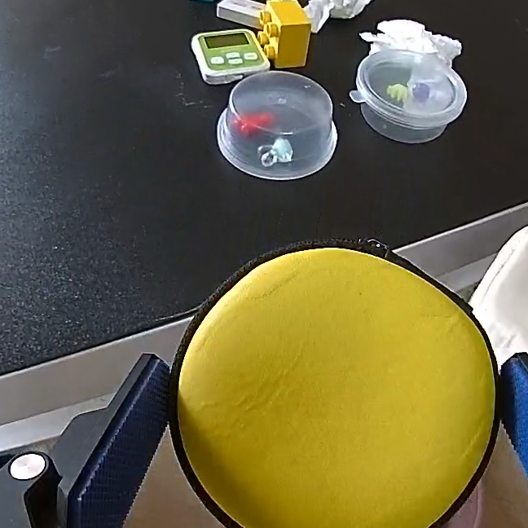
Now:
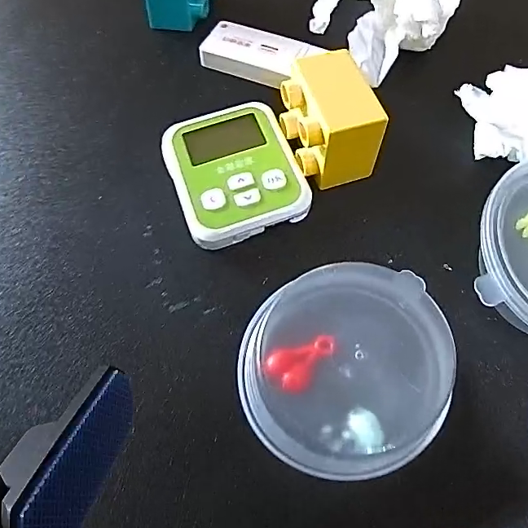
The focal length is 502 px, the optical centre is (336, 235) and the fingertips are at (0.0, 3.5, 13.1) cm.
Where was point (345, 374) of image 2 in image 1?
[274, 128]
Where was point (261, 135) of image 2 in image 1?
[246, 41]
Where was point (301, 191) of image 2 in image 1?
[264, 62]
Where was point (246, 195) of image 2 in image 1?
[235, 60]
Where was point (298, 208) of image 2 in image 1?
[262, 68]
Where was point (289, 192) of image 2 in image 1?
[258, 61]
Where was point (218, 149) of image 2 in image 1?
[222, 43]
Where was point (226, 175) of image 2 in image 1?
[225, 52]
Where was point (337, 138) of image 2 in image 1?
[285, 30]
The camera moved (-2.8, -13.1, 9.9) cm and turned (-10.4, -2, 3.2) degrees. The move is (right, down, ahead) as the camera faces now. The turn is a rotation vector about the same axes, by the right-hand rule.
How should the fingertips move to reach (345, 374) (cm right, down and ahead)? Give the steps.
In image 1: (274, 128)
Lens distortion: small
Without the rotation = (274, 128) rotated by (10.4, 2, -3.2) degrees = (280, 32)
Disparity in y = 32 - 374 = -342 px
Pixels from centre = 32 - 235 = -203 px
Depth = (focal length * move down - pixels from centre * move ahead) / disparity = (502 * (-13.1) - (-203) * 9.9) / (-342) = (-6576.2 - (-2009.7)) / (-342) = -4566.5 / (-342) = 13.4 cm
Right of the camera = (x - centre x) * depth / focal length = (345 - 336) * 13.4 / 502 = 0.2 cm
Down from the camera = (y - centre y) * depth / focal length = (374 - 235) * 13.4 / 502 = 3.7 cm
From the fingertips = (right, down, depth) - fingertips = (0.2, 3.7, 13.4) - (0.0, 3.5, 13.1) = (0.2, 0.2, 0.3) cm
Would closing now pinch that exact spot? yes
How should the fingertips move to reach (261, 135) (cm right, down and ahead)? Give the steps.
In image 1: (246, 41)
Lens distortion: too large to triangulate
Depth: about 16.1 cm
Right of the camera = (x - centre x) * depth / focal length = (261 - 336) * 16.1 / 502 = -2.4 cm
Down from the camera = (y - centre y) * depth / focal length = (135 - 235) * 16.1 / 502 = -3.2 cm
From the fingertips = (right, down, depth) - fingertips = (-2.4, -3.2, 16.1) - (0.0, 3.5, 13.1) = (-2.4, -6.7, 3.0) cm
Would closing now pinch that exact spot? no
